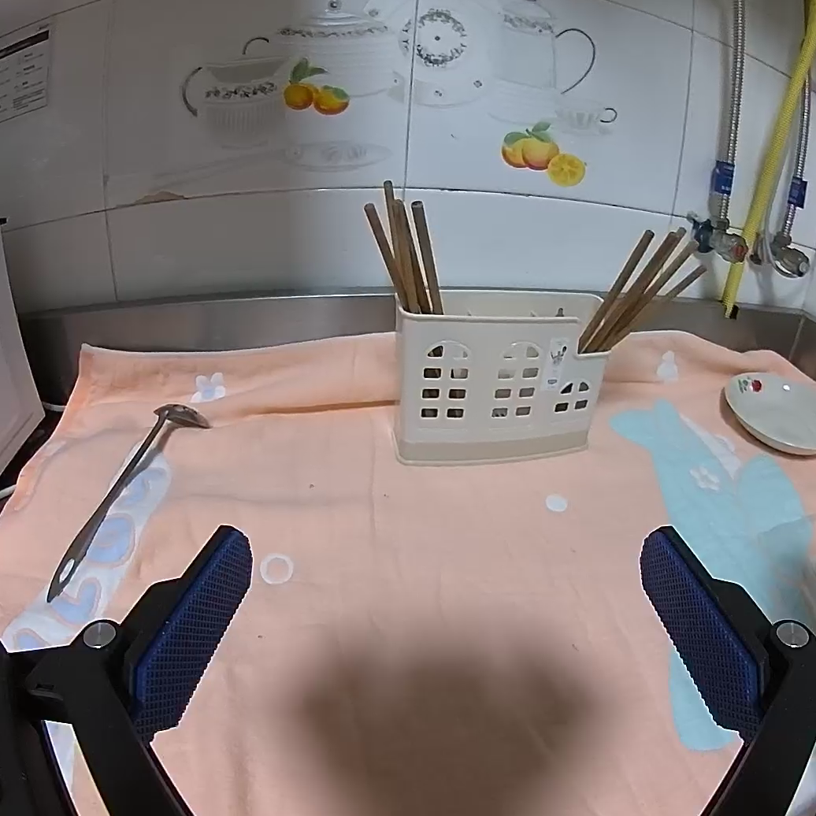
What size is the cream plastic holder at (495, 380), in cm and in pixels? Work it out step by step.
Physical size ≈ 15.6 cm
Opposite edges: (502, 291), (502, 461)
Size in pixels = 461 − 291 = 170 px
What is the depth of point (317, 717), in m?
0.220
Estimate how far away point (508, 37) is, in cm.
39.6
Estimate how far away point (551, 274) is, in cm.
54.3
